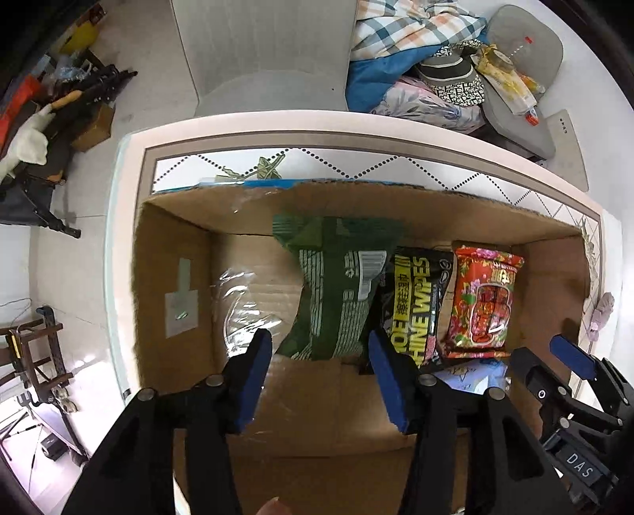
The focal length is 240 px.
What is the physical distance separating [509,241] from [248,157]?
261 mm

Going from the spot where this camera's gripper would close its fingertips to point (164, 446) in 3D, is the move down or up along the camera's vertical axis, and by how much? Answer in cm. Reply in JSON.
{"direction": "down", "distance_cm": 1.9}

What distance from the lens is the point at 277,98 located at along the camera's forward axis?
0.478 metres

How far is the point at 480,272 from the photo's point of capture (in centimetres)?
18.4

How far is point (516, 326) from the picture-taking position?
0.660 feet

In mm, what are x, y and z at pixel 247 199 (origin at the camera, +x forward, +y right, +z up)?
(115, -36, 35)

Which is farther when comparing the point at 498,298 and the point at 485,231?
the point at 498,298

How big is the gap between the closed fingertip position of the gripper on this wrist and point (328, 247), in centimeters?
5.0

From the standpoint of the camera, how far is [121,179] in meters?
0.199

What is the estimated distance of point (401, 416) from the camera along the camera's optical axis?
67mm

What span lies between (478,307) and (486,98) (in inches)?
32.22

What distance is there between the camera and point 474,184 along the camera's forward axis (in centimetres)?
21.9

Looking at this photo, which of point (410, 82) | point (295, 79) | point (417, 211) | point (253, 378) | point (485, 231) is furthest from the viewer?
point (410, 82)

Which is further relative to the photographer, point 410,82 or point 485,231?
point 410,82

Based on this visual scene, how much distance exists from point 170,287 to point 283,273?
9.5 cm

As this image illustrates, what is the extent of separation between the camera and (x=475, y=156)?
0.708ft

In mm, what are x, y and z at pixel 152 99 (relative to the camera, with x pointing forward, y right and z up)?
(603, -648, 666)

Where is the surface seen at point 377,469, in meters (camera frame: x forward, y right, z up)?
(0.185, 0.062, -0.209)

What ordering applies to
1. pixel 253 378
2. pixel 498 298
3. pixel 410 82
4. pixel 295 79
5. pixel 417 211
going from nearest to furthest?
pixel 253 378
pixel 417 211
pixel 498 298
pixel 295 79
pixel 410 82

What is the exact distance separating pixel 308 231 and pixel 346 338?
0.248 ft

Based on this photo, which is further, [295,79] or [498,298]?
[295,79]

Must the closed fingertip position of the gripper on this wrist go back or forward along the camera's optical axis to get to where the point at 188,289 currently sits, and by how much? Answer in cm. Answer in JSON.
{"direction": "forward", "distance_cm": 2.9}

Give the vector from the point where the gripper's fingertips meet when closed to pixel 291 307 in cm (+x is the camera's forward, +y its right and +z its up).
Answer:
(7.4, -2.2, 0.3)

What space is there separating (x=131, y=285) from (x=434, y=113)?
88.9cm

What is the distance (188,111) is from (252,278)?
26.20 inches

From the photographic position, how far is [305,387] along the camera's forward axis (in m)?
0.210

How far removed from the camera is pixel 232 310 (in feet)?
0.666
